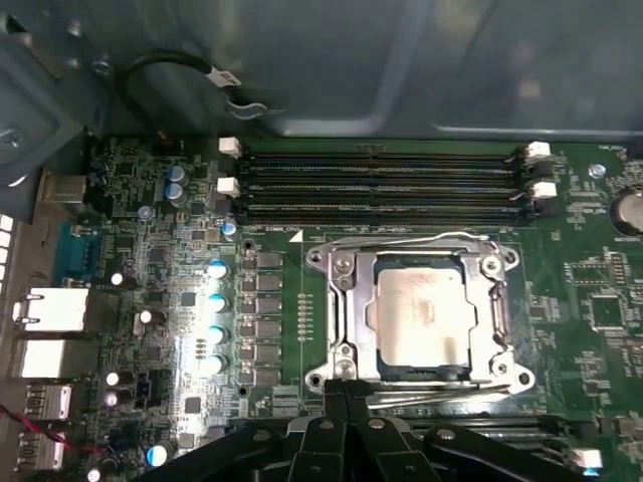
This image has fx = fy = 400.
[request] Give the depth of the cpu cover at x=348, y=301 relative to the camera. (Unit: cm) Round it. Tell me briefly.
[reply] I'd estimate 18 centimeters.
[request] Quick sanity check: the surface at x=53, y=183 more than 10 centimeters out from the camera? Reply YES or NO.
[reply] YES
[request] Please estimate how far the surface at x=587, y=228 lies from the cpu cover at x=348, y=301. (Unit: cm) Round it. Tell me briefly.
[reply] Straight line: 13 centimeters.
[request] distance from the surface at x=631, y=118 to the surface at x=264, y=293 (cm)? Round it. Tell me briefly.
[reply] That's roughly 20 centimeters.
